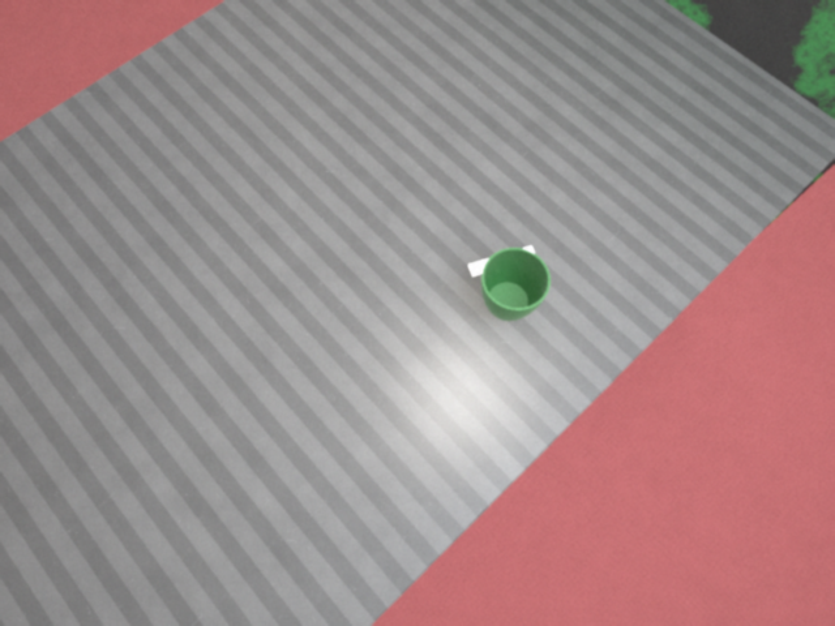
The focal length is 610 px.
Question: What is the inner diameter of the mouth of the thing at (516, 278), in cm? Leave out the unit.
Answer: 9

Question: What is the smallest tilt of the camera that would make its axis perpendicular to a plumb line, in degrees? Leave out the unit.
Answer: 69

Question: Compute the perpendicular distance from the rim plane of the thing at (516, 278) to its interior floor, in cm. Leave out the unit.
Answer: 8

